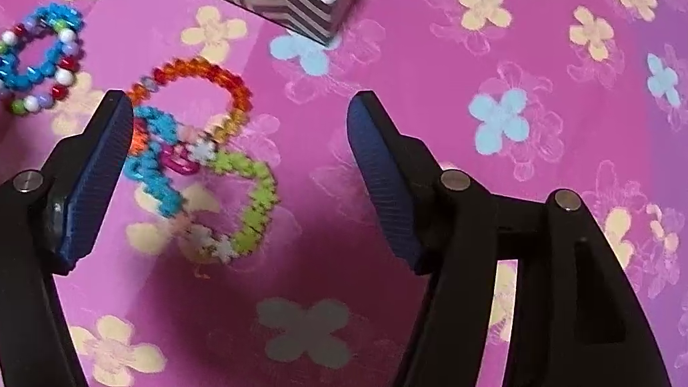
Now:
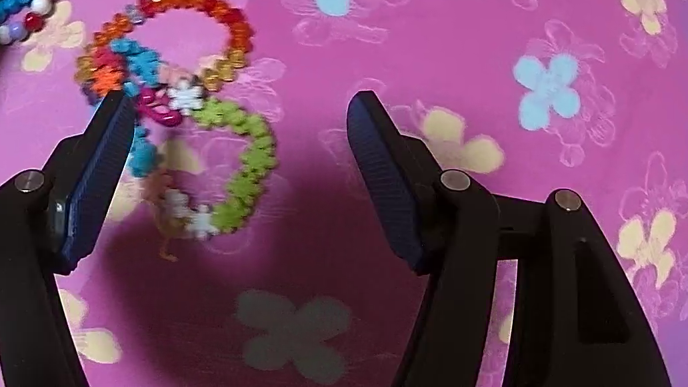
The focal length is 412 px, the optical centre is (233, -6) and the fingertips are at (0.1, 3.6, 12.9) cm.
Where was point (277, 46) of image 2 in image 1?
[271, 104]
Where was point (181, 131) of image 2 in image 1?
[198, 177]
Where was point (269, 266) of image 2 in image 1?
[280, 278]
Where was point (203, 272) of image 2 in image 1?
[228, 288]
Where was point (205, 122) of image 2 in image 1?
[218, 169]
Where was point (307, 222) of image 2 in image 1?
[308, 243]
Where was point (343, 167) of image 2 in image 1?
[334, 196]
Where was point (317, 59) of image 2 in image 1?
[304, 113]
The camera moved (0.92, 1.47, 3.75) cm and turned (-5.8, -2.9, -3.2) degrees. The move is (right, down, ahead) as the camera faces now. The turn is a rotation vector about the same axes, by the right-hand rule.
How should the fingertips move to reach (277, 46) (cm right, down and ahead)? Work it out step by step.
In image 1: (271, 104)
Lens distortion: too large to triangulate
Estimated depth ≈ 17.0 cm
Right of the camera = (x - centre x) * depth / focal length = (277 - 233) * 17.0 / 412 = 1.8 cm
Down from the camera = (y - centre y) * depth / focal length = (46 - (-6)) * 17.0 / 412 = 2.1 cm
From the fingertips = (right, down, depth) - fingertips = (1.8, 2.1, 17.0) - (0.1, 3.6, 12.9) = (1.7, -1.5, 4.1) cm
Would the fingertips close on that exact spot? no
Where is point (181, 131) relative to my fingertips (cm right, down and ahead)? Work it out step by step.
In image 1: (198, 177)
Lens distortion: significant, but it mostly cancels in the depth
With the camera's turn undone = (198, 177) rotated by (5.8, 2.9, 3.2) degrees = (211, 127)
Shift in x = 211 - 181 = 30 px
Pixels from centre = 211 - 233 = -22 px
Depth = (focal length * move right - pixels from centre * move ahead) / shift = (412 * 0.92 - (-22) * 3.75) / 30 = (379.04 - (-82.5)) / 30 = 461.54 / 30 = 15.4 cm
Right of the camera ≈ -2.0 cm
Down from the camera ≈ 5.3 cm
From the fingertips = (right, down, depth) - fingertips = (-2.0, 5.3, 15.4) - (0.1, 3.6, 12.9) = (-2.1, 1.7, 2.5) cm
Would the fingertips close on that exact spot? no
